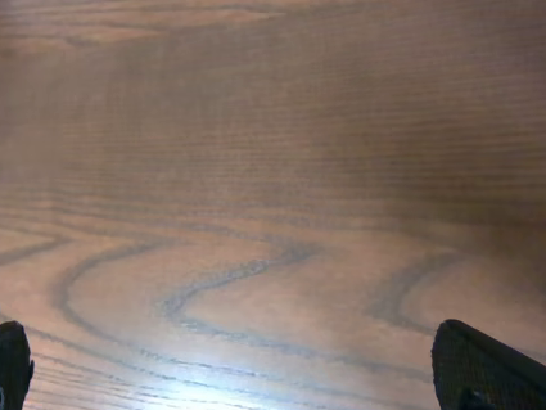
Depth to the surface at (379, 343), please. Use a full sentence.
In camera coordinates, the surface at (379, 343) has a depth of 24.8cm.
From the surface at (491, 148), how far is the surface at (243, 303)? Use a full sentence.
The Euclidean distance from the surface at (491, 148) to the surface at (243, 303) measures 17.7cm.
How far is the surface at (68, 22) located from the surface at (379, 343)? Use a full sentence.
The distance from the surface at (68, 22) to the surface at (379, 343) is 37.6cm.
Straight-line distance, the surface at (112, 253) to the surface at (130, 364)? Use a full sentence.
The straight-line distance between the surface at (112, 253) and the surface at (130, 364) is 8.0cm.
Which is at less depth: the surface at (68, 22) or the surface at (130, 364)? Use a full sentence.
Between the surface at (130, 364) and the surface at (68, 22), the nearer to the camera turns out to be the surface at (130, 364).
